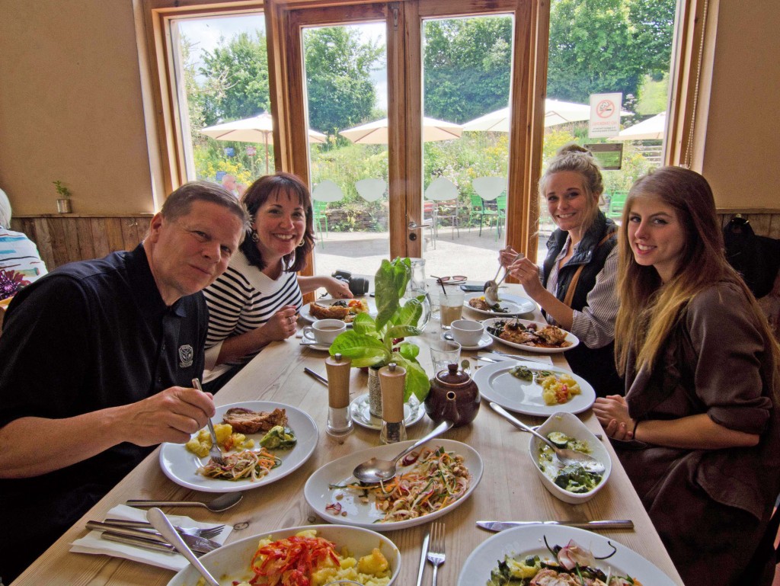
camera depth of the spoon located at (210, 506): 35.4 inches
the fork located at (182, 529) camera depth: 33.2 inches
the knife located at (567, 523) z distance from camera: 33.7 inches
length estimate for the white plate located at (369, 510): 10.9 inches
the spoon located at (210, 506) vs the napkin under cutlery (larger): The napkin under cutlery
